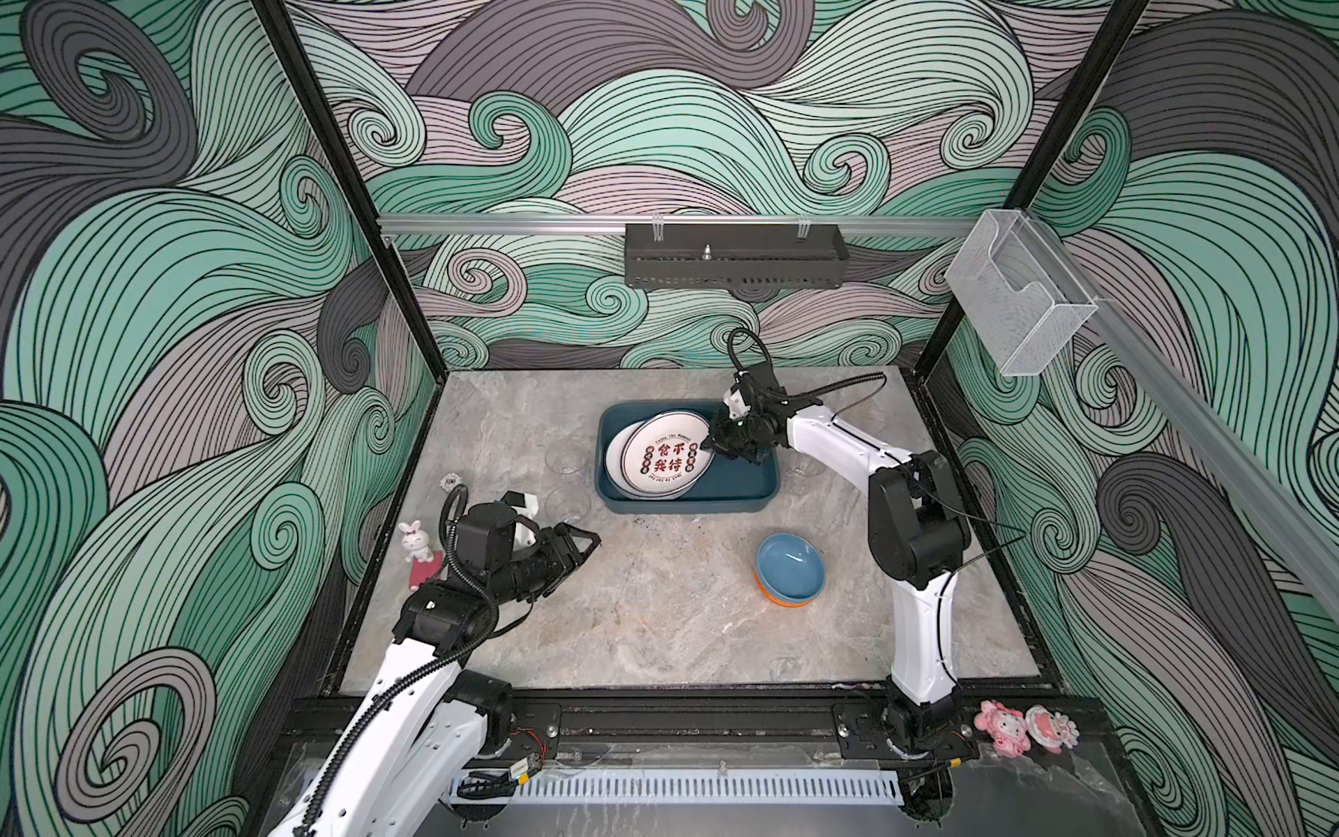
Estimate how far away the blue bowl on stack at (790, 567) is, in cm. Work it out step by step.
Physical span ≈ 12.0 cm
Edge pixels: (756, 550), (823, 584)
Span in the image = sqrt((823 - 756)^2 + (584 - 550)^2) = 75 px
Focal length ≈ 510 px
Distance from the camera = focal length * physical span / span in the image = 510 * 12.0 / 75 = 81.6 cm
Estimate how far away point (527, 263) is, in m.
1.07
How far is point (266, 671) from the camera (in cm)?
72.5
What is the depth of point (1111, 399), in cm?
77.0
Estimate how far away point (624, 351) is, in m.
1.25
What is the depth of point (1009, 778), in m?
0.72
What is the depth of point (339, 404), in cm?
90.2
